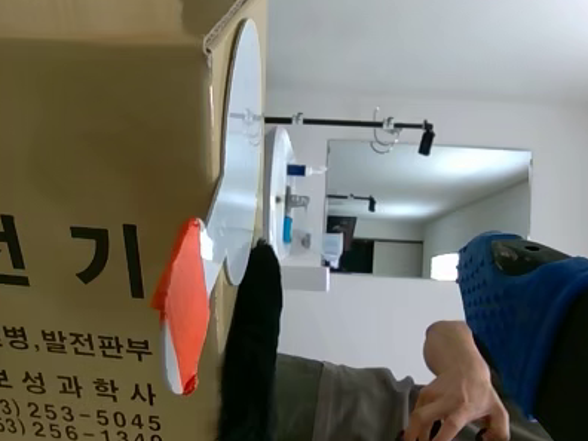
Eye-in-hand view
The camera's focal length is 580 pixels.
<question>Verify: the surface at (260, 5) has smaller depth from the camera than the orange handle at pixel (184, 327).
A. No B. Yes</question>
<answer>A</answer>
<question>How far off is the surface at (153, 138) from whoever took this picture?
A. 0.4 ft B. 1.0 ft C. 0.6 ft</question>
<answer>A</answer>
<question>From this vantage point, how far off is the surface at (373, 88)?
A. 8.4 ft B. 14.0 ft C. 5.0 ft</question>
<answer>A</answer>
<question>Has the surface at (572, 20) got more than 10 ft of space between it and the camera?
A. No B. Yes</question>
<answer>A</answer>
